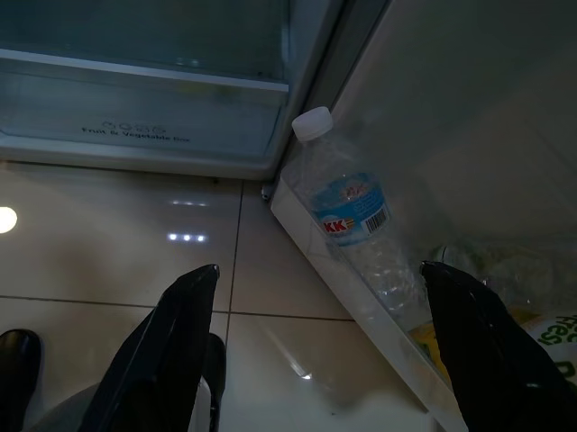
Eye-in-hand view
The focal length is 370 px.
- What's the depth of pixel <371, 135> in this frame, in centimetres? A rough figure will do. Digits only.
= 33
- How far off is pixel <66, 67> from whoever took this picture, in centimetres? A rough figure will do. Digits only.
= 44
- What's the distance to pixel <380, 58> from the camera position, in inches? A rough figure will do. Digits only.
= 10
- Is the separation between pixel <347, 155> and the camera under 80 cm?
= yes
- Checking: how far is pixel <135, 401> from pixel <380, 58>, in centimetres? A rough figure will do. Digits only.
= 26
